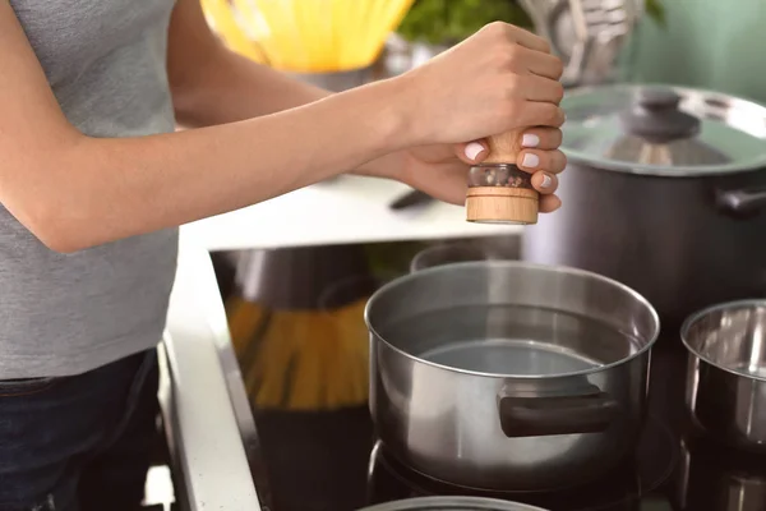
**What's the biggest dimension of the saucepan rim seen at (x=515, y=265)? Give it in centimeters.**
about 22cm

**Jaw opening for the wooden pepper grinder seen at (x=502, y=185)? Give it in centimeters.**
about 5cm

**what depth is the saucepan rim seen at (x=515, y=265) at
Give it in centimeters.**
about 134cm

